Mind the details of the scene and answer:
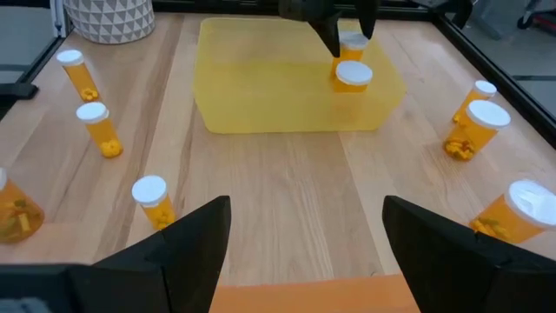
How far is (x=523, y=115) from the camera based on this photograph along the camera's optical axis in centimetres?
42.4

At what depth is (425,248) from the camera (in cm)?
8.0

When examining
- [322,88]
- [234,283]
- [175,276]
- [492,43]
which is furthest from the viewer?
[492,43]

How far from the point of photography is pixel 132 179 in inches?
11.85

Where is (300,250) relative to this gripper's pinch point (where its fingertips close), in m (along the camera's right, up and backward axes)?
(0.009, -0.069, -0.156)

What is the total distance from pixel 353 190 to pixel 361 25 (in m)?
0.251

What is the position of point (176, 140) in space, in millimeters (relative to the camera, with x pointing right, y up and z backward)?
(-125, 22, -341)

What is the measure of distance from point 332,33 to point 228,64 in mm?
175

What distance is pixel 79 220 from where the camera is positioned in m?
0.267

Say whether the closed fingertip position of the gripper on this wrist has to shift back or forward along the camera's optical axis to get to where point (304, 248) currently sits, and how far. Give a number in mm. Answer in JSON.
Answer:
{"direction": "forward", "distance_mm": 158}

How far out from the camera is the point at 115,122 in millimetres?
354

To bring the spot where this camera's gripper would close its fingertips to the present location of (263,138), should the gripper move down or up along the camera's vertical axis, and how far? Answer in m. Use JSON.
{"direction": "up", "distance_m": 0.043}

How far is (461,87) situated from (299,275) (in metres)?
0.423

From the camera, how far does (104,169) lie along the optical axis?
30.6 centimetres

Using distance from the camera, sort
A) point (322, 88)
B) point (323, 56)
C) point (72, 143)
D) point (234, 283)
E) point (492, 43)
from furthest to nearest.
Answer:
1. point (492, 43)
2. point (323, 56)
3. point (322, 88)
4. point (72, 143)
5. point (234, 283)

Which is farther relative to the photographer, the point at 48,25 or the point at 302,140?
the point at 48,25

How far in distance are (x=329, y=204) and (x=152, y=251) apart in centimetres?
25.2

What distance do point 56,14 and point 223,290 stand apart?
0.549 m

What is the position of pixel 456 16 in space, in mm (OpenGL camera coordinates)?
(397, 319, -625)

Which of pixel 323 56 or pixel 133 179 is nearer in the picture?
pixel 133 179

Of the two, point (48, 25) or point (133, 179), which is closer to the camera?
point (133, 179)

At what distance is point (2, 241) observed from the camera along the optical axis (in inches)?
9.58

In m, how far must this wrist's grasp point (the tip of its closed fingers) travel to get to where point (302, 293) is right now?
0.107

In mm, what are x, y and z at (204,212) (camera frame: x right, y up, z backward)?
(-23, -17, -88)

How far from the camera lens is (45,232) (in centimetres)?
25.7

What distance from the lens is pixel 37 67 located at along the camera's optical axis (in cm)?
41.2

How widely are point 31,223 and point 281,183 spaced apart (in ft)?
0.777
